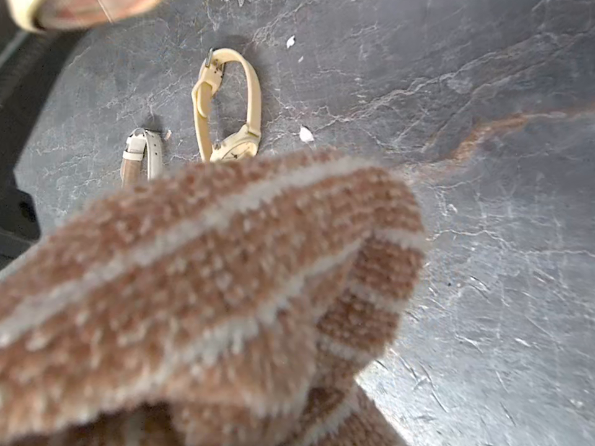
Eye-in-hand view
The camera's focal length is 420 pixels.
i need the depth for the surface at (x=8, y=151) It's roughly 0.09 m from the lens.
Distance from camera: which is greater, the surface at (x=365, y=151) or the surface at (x=528, y=166)? The surface at (x=365, y=151), I'd say.
For this image, determine the depth of the surface at (x=202, y=422). 0.06 m, roughly.
Depth comparison between the surface at (x=467, y=7) and the surface at (x=245, y=46): which is farther? The surface at (x=245, y=46), by depth.
Find the distance between the surface at (x=574, y=339) and the camera. Approximately 0.20 m.
